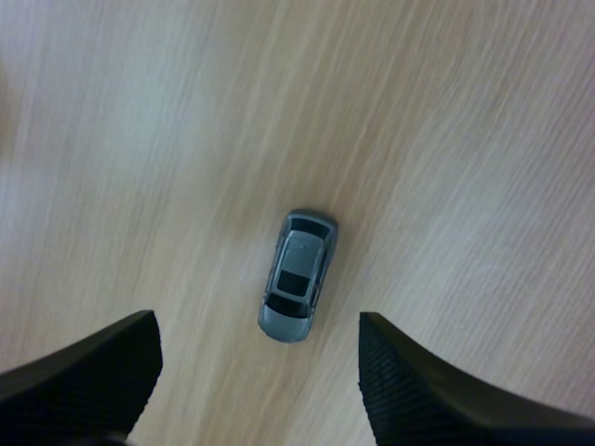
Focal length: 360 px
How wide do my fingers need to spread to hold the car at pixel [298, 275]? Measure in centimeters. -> 2.5
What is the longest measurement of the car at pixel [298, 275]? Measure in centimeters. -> 6.8
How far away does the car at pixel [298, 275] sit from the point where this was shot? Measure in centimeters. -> 16.5
